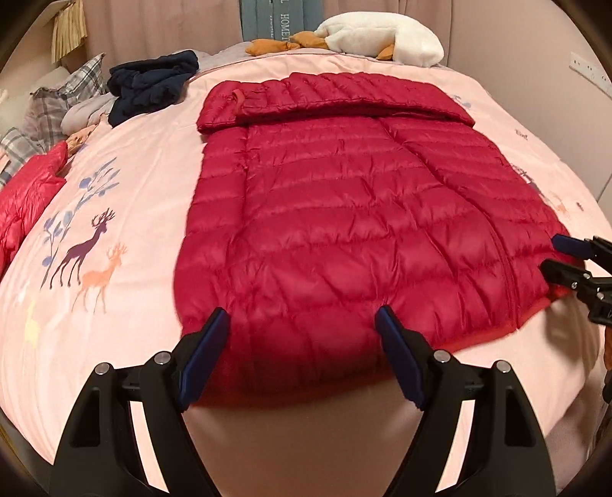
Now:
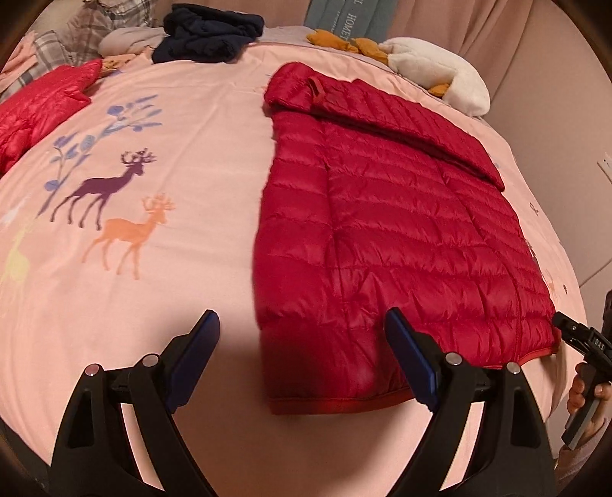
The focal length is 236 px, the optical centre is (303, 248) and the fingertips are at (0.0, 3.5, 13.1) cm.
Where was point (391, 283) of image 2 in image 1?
[293, 266]
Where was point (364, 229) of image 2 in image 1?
[269, 217]
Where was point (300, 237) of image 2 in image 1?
[204, 245]
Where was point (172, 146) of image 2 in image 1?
[126, 199]
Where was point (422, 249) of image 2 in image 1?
[337, 216]
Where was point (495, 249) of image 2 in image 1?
[458, 186]
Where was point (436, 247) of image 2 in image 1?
[366, 208]
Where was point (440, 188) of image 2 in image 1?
[379, 143]
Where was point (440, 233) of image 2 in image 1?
[373, 190]
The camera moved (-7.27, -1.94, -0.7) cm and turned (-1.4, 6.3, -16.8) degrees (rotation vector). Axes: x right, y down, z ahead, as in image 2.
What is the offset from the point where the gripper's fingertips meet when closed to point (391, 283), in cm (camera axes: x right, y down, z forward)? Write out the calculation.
In image 1: (293, 266)
Lens distortion: small
With the camera's turn undone = (293, 266) rotated by (1.4, -6.3, 16.8) degrees = (263, 253)
Shift in x = 263 - 391 = -128 px
Pixels from centre = 263 - 303 = -40 px
Depth = (focal length * move right - pixels from centre * move ahead) / shift = (236 * (-7.27) - (-40) * (-0.7)) / (-128) = (-1715.72 - 28) / (-128) = -1743.72 / (-128) = 13.6 cm
Right of the camera ~ 5.4 cm
Down from the camera ~ 2.2 cm
Offset = (right, down, depth) - fingertips = (5.4, 2.2, 13.6) - (0.0, 3.5, 13.1) = (5.4, -1.3, 0.5) cm
Is that point where the fingertips would close? no
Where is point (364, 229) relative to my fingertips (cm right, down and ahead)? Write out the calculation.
In image 1: (269, 217)
Lens distortion: small
With the camera's turn undone = (269, 217) rotated by (1.4, -6.3, 16.8) degrees = (254, 198)
Shift in x = 254 - 364 = -110 px
Pixels from centre = 254 - 303 = -49 px
Depth = (focal length * move right - pixels from centre * move ahead) / shift = (236 * (-7.27) - (-49) * (-0.7)) / (-110) = (-1715.72 - 34.3) / (-110) = -1750.02 / (-110) = 15.9 cm
Right of the camera = (x - centre x) * depth / focal length = (364 - 303) * 15.9 / 236 = 4.1 cm
Down from the camera = (y - centre y) * depth / focal length = (229 - 248) * 15.9 / 236 = -1.3 cm
Offset = (right, down, depth) - fingertips = (4.1, -1.3, 15.9) - (0.0, 3.5, 13.1) = (4.1, -4.8, 2.8) cm
Is that point where the fingertips would close? no
